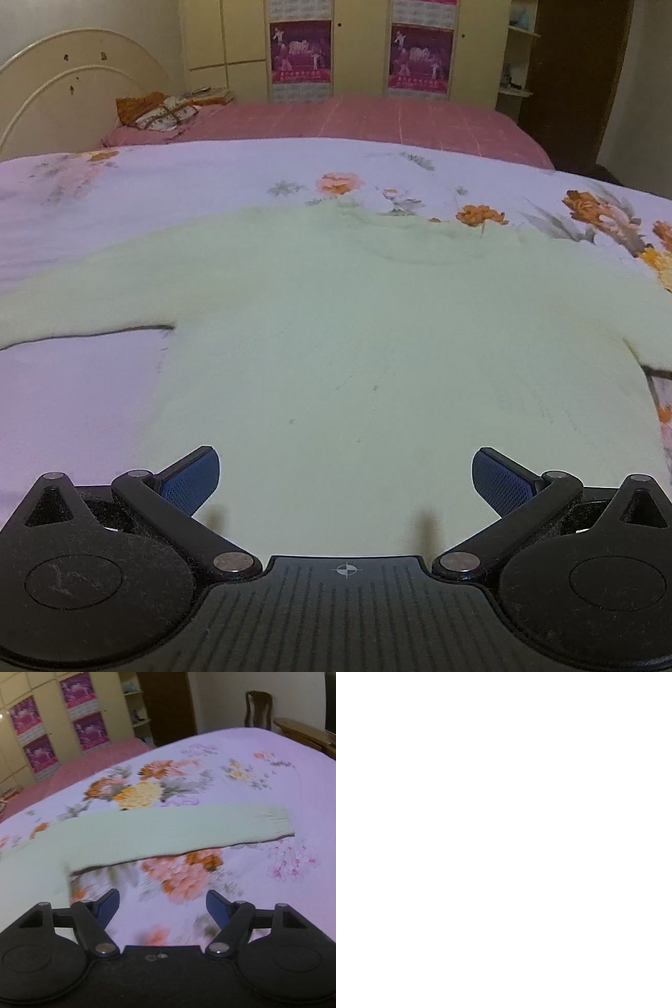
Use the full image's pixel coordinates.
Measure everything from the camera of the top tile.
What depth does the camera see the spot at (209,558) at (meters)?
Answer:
0.061 m
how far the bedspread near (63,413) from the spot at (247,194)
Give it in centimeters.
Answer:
41.3 cm
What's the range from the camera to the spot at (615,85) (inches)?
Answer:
81.9 in
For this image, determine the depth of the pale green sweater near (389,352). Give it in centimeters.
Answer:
32.7 cm
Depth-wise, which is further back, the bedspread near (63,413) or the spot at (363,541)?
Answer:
the bedspread near (63,413)
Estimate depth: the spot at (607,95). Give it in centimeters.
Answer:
217.1 cm
